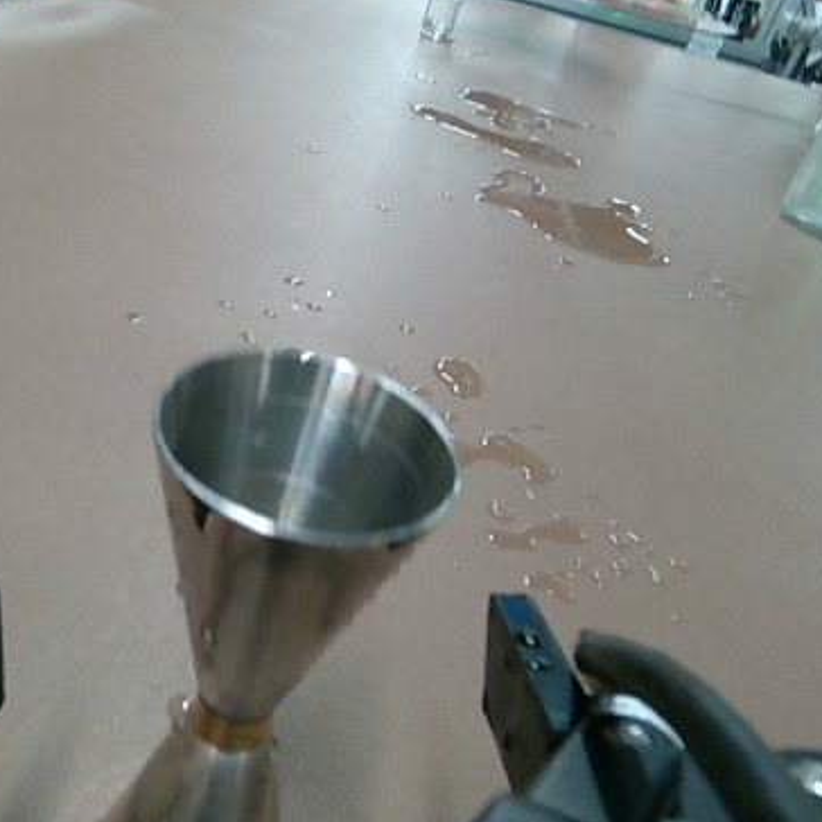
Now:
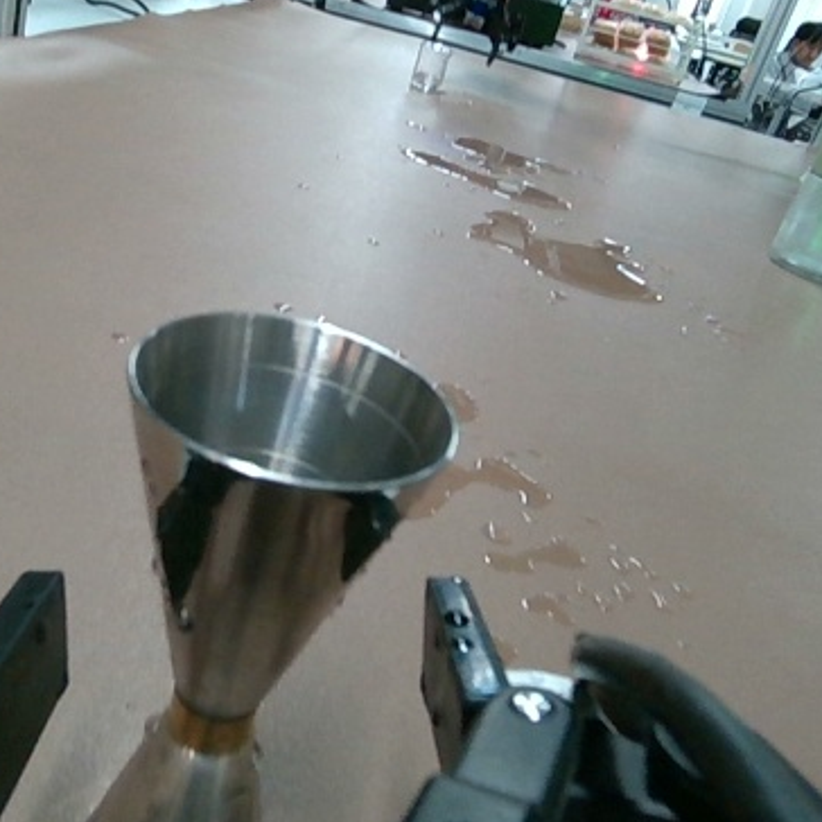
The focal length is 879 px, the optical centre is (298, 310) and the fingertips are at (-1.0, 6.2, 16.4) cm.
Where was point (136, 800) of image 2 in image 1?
[164, 784]
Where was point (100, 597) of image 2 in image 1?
[123, 581]
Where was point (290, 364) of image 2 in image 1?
[305, 396]
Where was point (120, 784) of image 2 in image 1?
[149, 768]
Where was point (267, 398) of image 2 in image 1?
[284, 428]
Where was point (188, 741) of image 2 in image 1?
[210, 738]
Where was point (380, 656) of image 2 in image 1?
[386, 633]
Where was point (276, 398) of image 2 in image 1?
[292, 428]
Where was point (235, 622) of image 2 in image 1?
[254, 645]
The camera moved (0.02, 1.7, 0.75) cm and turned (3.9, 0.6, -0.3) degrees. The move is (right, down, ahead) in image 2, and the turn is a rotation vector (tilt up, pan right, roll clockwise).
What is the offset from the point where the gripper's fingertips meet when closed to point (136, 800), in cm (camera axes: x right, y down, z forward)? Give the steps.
Same point in image 1: (164, 784)
Lens distortion: small
Corrected for the turn = (164, 784) rotated by (-3.9, -0.6, 0.3) degrees = (146, 864)
Disparity in y = 864 - 800 = 64 px
Pixels from centre = 864 - 310 = 554 px
Depth = (focal length * move down - pixels from centre * move ahead) / disparity = (879 * 1.7 - 554 * 0.75) / 64 = (1494.3 - 415.5) / 64 = 1078.8 / 64 = 16.9 cm
Right of the camera = (x - centre x) * depth / focal length = (136 - 298) * 16.9 / 879 = -3.1 cm
Down from the camera = (y - centre y) * depth / focal length = (800 - 310) * 16.9 / 879 = 9.4 cm
From the fingertips = (right, down, depth) - fingertips = (-3.1, 9.4, 16.9) - (-1.0, 6.2, 16.4) = (-2.1, 3.2, 0.5) cm
Would the fingertips close on that exact spot? no
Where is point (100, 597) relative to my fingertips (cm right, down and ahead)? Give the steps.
Same point in image 1: (123, 581)
Lens distortion: small
Corrected for the turn = (123, 581) rotated by (-3.9, -0.6, 0.3) degrees = (107, 648)
Disparity in y = 648 - 597 = 51 px
Pixels from centre = 648 - 310 = 338 px
Depth = (focal length * move down - pixels from centre * move ahead) / disparity = (879 * 1.7 - 338 * 0.75) / 51 = (1494.3 - 253.5) / 51 = 1240.8 / 51 = 24.3 cm
Right of the camera = (x - centre x) * depth / focal length = (100 - 298) * 24.3 / 879 = -5.5 cm
Down from the camera = (y - centre y) * depth / focal length = (597 - 310) * 24.3 / 879 = 7.9 cm
From the fingertips = (right, down, depth) - fingertips = (-5.5, 7.9, 24.3) - (-1.0, 6.2, 16.4) = (-4.5, 1.7, 7.9) cm
Would the fingertips close on that exact spot? no
